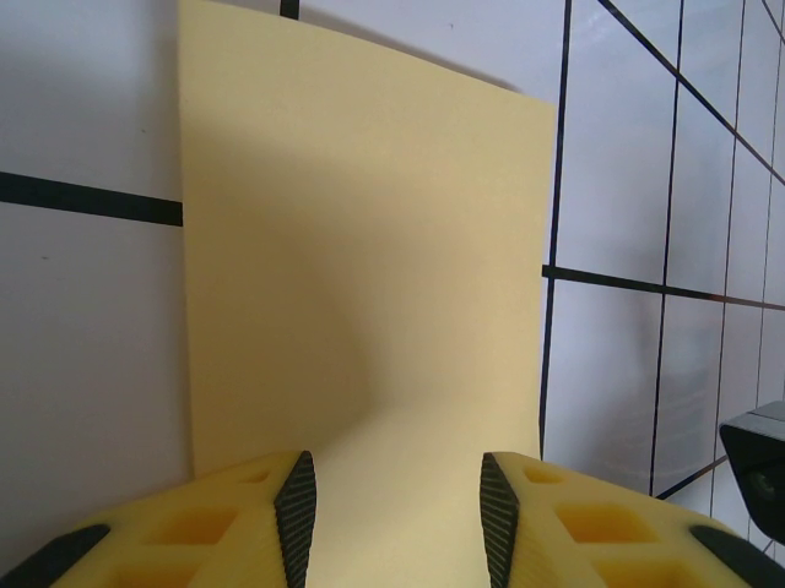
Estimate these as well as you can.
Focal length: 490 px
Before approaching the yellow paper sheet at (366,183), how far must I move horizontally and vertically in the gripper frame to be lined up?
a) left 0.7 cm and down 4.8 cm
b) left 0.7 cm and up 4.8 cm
b

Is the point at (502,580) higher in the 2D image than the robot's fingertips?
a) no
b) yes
a

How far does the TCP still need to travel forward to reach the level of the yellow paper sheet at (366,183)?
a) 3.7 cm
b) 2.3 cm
a

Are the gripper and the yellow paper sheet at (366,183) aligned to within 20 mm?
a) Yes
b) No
b

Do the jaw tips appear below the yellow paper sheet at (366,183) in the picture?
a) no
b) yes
b

